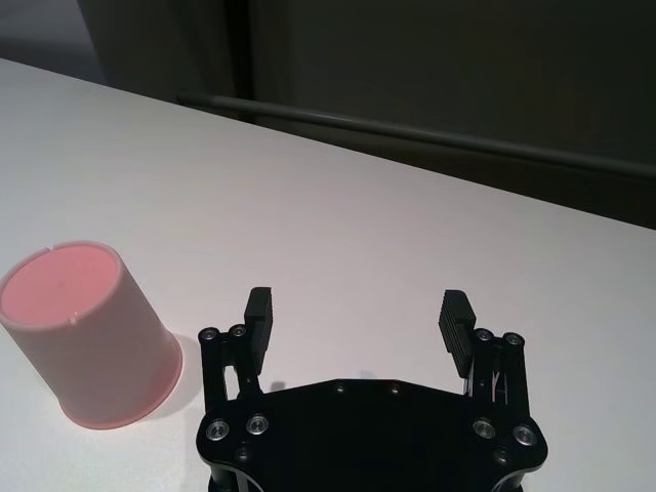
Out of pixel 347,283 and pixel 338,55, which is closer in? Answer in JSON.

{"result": "pixel 347,283"}

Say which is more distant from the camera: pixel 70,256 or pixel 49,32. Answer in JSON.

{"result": "pixel 49,32"}

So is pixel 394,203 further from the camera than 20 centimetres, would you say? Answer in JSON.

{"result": true}

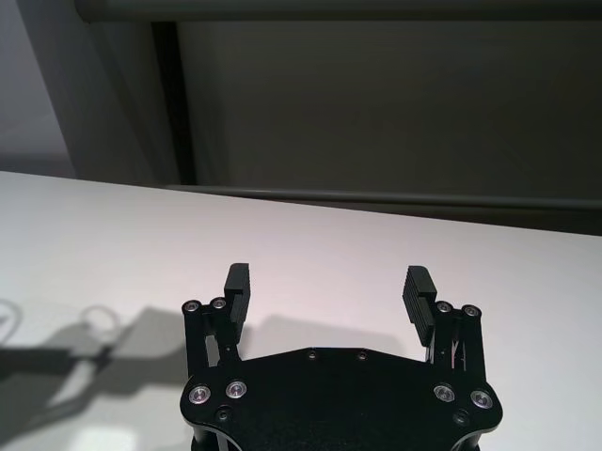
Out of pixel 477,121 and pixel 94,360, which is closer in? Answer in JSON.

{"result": "pixel 94,360"}

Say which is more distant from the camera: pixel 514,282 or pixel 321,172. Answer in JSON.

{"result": "pixel 321,172"}

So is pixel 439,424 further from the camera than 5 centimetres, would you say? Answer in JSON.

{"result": true}

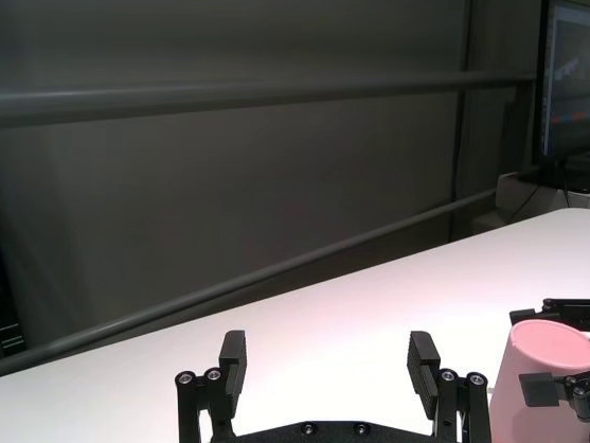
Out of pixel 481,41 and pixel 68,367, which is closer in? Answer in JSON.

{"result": "pixel 68,367"}

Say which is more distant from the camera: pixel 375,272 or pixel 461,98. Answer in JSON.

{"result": "pixel 461,98"}

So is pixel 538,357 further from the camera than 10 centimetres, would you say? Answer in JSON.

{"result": true}

